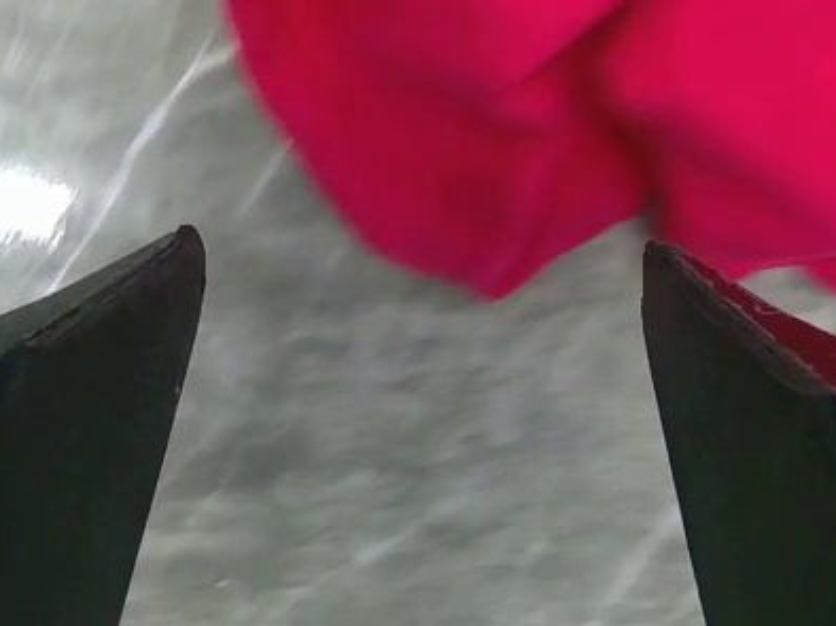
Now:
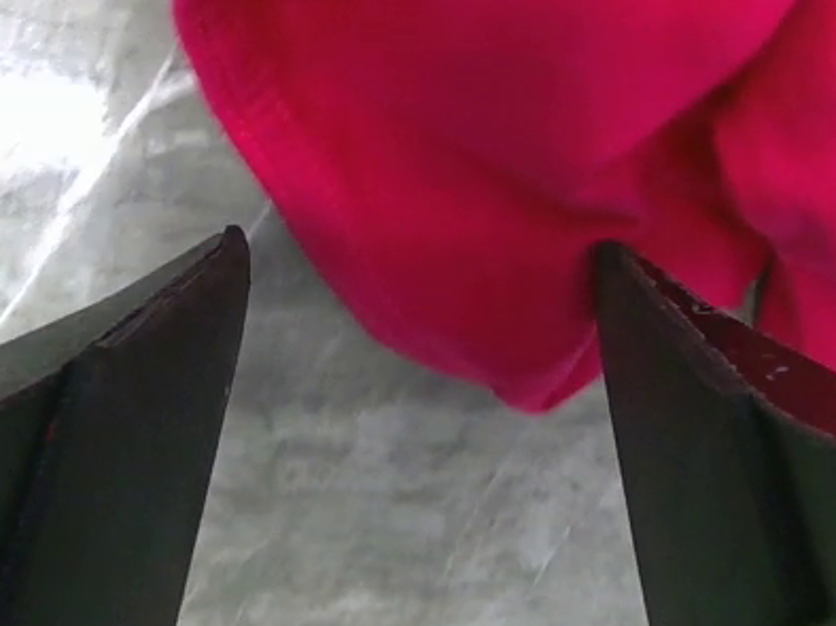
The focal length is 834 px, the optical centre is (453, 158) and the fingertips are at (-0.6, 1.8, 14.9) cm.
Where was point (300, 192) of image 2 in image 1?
[311, 129]
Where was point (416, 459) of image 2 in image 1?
[403, 353]
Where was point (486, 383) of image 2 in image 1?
[454, 275]
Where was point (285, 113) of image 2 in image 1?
[299, 69]
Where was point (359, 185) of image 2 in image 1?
[355, 117]
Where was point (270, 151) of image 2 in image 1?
[289, 99]
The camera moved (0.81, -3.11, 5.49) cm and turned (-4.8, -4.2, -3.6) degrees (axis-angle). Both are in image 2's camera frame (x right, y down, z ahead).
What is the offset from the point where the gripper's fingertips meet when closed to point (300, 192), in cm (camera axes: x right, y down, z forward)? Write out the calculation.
In image 1: (311, 129)
Lens distortion: small
Without the rotation = (311, 129) rotated by (4.8, 4.2, 3.6) degrees = (377, 52)
Disparity in y = 52 - 192 = -140 px
Pixels from centre = 52 - 158 = -106 px
Depth = (focal length * move down - pixels from centre * move ahead) / disparity = (834 * (-3.11) - (-106) * 5.49) / (-140) = (-2593.74 - (-581.94)) / (-140) = -2011.8 / (-140) = 14.4 cm
Right of the camera = (x - centre x) * depth / focal length = (300 - 453) * 14.4 / 834 = -2.6 cm
Down from the camera = (y - centre y) * depth / focal length = (192 - 158) * 14.4 / 834 = 0.6 cm
Offset = (right, down, depth) - fingertips = (-2.6, 0.6, 14.4) - (-0.6, 1.8, 14.9) = (-2.0, -1.2, -0.5) cm
Would closing now pinch that exact spot? maybe
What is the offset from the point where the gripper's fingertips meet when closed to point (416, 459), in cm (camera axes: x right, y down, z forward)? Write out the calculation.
In image 1: (403, 353)
Lens distortion: small
Without the rotation = (403, 353) rotated by (4.8, 4.2, 3.6) degrees = (455, 279)
Disparity in y = 279 - 459 = -180 px
Pixels from centre = 279 - 158 = 121 px
Depth = (focal length * move down - pixels from centre * move ahead) / disparity = (834 * (-3.11) - 121 * 5.49) / (-180) = (-2593.74 - 664.29) / (-180) = -3258.03 / (-180) = 18.1 cm
Right of the camera = (x - centre x) * depth / focal length = (416 - 453) * 18.1 / 834 = -0.8 cm
Down from the camera = (y - centre y) * depth / focal length = (459 - 158) * 18.1 / 834 = 6.5 cm
Offset = (right, down, depth) - fingertips = (-0.8, 6.5, 18.1) - (-0.6, 1.8, 14.9) = (-0.2, 4.7, 3.2) cm
Would closing now pinch that exact spot? no
